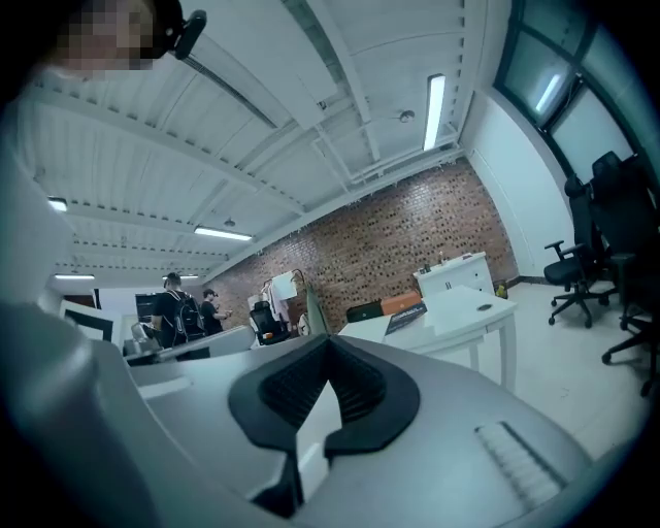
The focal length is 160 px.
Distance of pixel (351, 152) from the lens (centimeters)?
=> about 214.8 cm
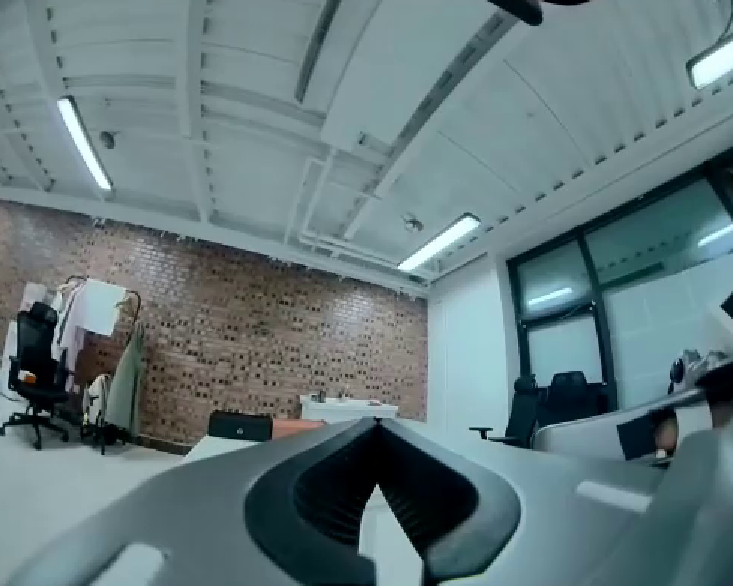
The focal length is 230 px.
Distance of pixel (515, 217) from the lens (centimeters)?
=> about 227.2 cm
